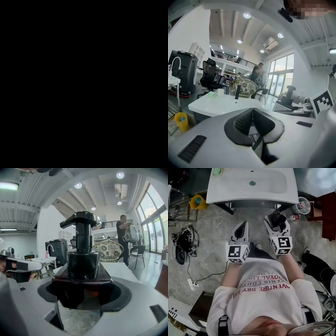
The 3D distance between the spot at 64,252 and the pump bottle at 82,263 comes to 1.698m.
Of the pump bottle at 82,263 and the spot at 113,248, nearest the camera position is the pump bottle at 82,263.
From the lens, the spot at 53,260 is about 1.070m away.
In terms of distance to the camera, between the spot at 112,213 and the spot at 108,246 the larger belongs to the spot at 112,213.
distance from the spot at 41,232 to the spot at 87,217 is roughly 1.905m
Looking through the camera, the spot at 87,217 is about 0.075m away.
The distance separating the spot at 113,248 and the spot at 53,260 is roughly 1.225m.
